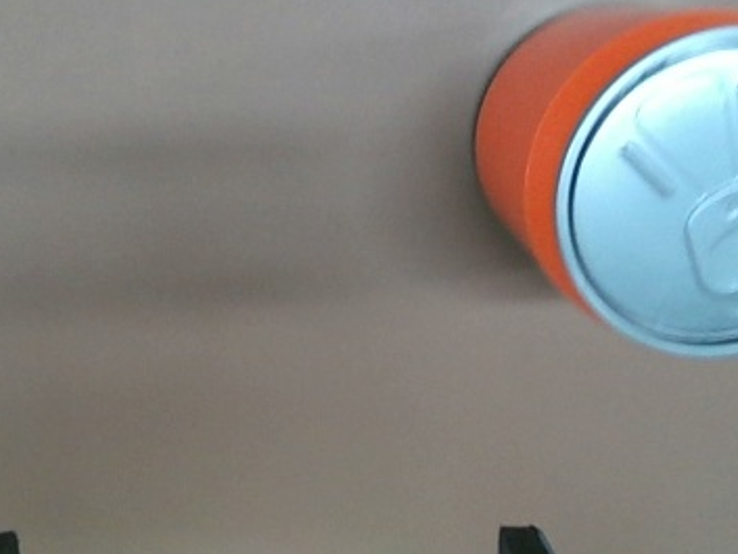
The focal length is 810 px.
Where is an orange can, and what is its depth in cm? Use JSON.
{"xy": [693, 164], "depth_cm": 39.1}
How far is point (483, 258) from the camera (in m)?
0.621
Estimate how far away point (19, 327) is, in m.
0.654
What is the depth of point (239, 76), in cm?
58.8
